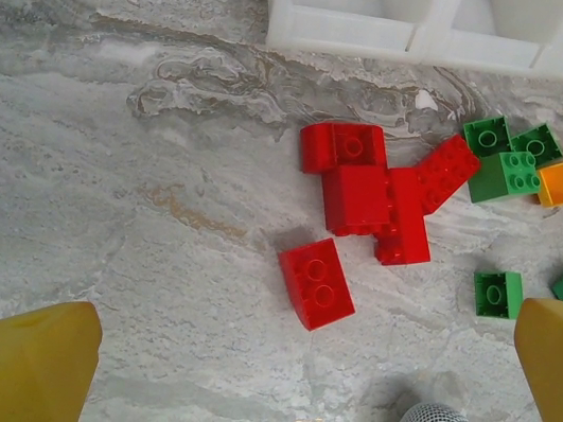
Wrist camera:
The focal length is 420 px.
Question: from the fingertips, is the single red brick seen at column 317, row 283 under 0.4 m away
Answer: yes

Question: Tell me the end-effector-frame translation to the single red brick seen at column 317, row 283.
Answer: 0.008 m to the right / 0.100 m down / 0.129 m forward

